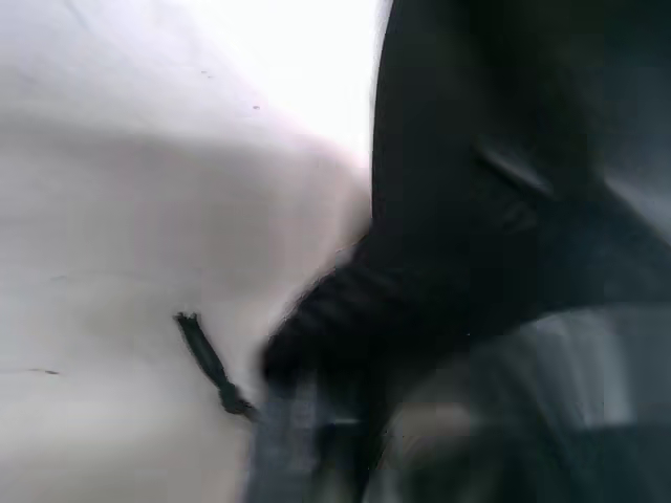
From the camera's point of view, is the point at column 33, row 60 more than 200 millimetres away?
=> No.
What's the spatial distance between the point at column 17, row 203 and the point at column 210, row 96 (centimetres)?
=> 7.3 centimetres.
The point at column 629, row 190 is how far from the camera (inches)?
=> 3.4 inches.
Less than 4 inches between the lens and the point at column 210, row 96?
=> No.
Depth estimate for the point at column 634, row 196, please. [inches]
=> 3.4 inches.
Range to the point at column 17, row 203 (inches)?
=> 3.5 inches.
